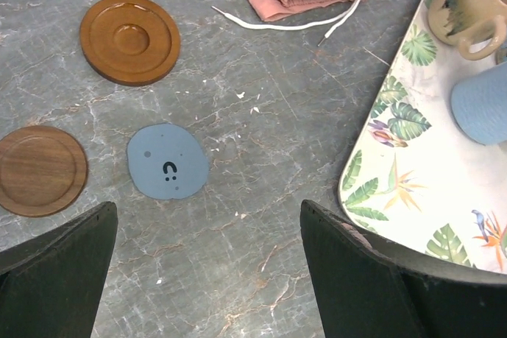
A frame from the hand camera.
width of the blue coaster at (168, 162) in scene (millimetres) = 84
